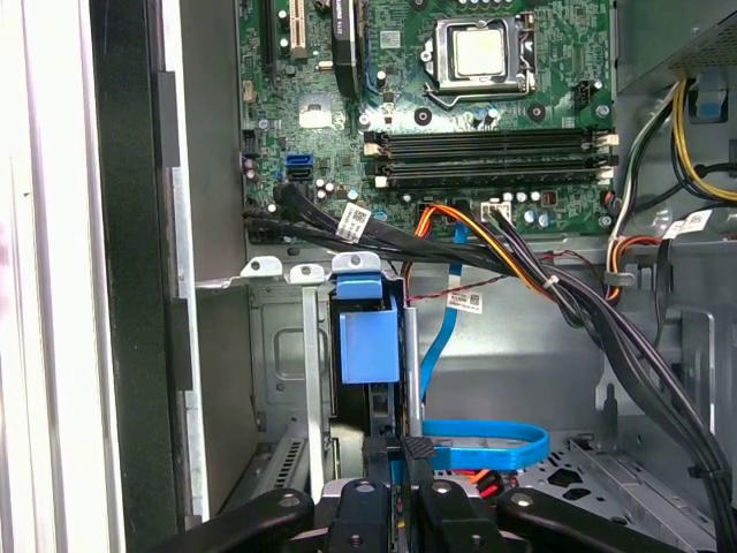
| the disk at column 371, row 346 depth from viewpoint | 0.167 metres |
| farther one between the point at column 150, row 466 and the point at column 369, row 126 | the point at column 369, row 126 |
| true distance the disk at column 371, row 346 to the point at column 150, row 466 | 0.085 metres |
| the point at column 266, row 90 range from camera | 0.302 metres |
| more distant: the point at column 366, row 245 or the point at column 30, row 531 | the point at column 30, row 531 |
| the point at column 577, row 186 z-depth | 0.303 metres |
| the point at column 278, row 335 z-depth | 0.325 metres |
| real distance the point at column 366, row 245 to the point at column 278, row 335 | 0.118 metres |
